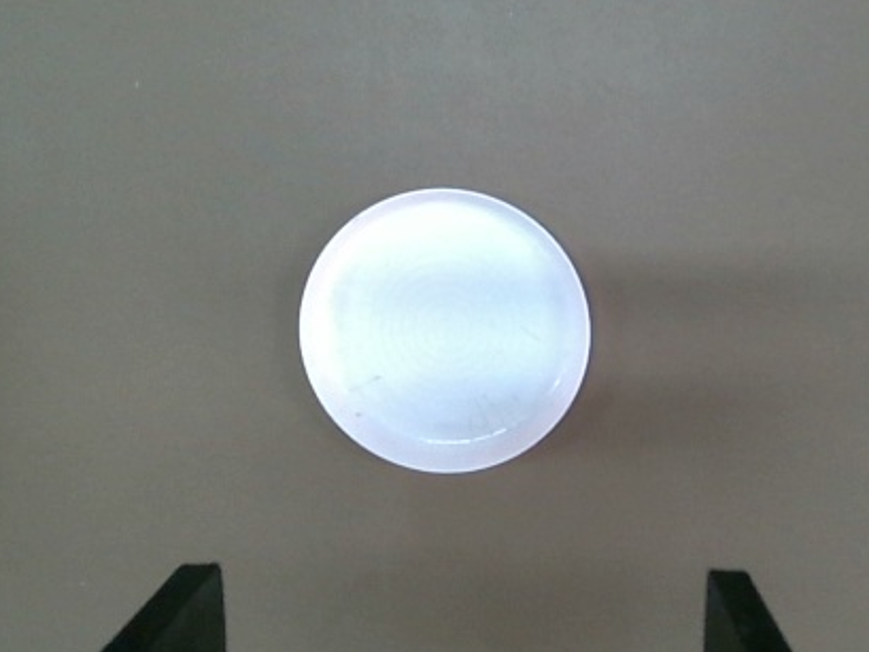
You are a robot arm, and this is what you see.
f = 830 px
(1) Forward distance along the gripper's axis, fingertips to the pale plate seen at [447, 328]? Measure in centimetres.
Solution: 37.4 centimetres
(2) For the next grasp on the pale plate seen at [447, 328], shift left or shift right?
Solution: left
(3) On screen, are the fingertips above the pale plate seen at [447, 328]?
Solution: no
